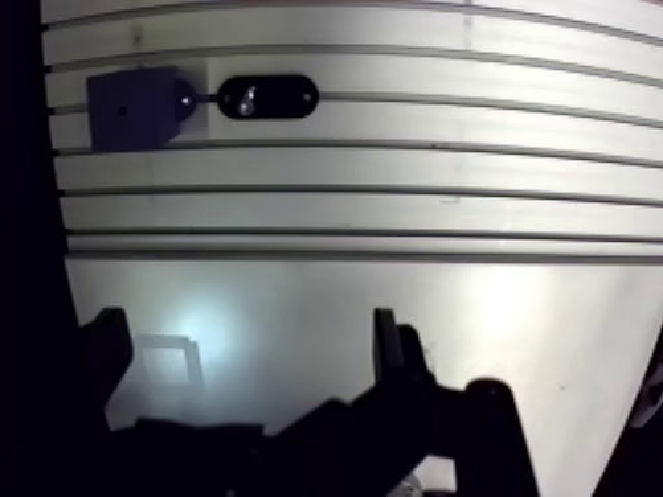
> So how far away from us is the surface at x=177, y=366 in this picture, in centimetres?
62.3 cm
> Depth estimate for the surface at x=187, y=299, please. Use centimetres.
58.7 cm
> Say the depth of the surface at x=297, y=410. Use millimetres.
648 mm
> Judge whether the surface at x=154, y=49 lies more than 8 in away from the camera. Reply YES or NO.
YES
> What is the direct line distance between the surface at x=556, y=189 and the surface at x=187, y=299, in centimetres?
45.1 cm
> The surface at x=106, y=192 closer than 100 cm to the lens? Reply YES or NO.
YES
